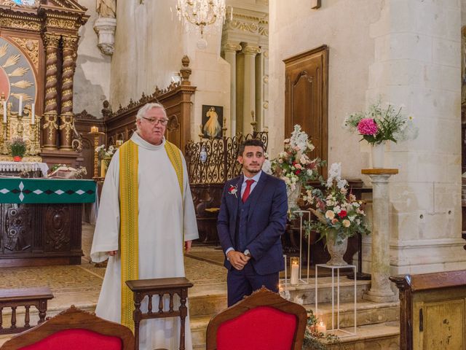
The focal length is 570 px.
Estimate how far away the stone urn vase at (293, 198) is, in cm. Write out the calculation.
Edge pixels: (296, 183), (296, 210)
True size ≈ 27.7 cm
Size in the image = 210 - 183 = 27 px
Depth = focal length · true size / size in the image = 570 · 27.7 / 27 = 584.8 cm
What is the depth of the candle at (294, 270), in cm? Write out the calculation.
Edge pixels: (294, 256), (294, 285)
True size ≈ 28.2 cm
Size in the image = 285 - 256 = 29 px
Depth = focal length · true size / size in the image = 570 · 28.2 / 29 = 554.3 cm
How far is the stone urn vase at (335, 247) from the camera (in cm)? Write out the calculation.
Edge pixels: (332, 233), (332, 265)
True size ≈ 32.8 cm
Size in the image = 265 - 233 = 32 px
Depth = focal length · true size / size in the image = 570 · 32.8 / 32 = 584.2 cm
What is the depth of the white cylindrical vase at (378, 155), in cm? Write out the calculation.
Edge pixels: (378, 144), (378, 168)
True size ≈ 25.1 cm
Size in the image = 168 - 144 = 24 px
Depth = focal length · true size / size in the image = 570 · 25.1 / 24 = 596.1 cm
